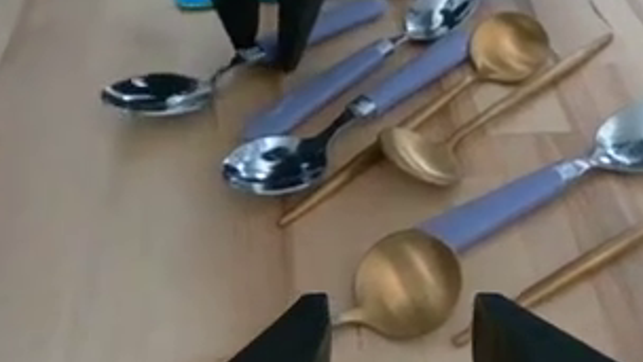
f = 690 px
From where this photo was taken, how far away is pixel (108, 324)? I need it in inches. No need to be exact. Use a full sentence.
Seen from the camera, pixel (108, 324) lies at a depth of 9 inches.
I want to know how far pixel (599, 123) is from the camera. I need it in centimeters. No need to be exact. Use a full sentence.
The distance from the camera to pixel (599, 123) is 32 centimeters.
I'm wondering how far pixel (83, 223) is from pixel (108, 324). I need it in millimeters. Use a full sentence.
The segment joining pixel (108, 324) and pixel (83, 223) has a length of 50 millimeters.
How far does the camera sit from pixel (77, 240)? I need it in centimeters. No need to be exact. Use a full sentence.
Pixel (77, 240) is at a depth of 27 centimeters.
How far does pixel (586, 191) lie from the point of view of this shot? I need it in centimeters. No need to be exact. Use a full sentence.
The camera sees pixel (586, 191) at a depth of 29 centimeters.
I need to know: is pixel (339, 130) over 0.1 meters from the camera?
yep
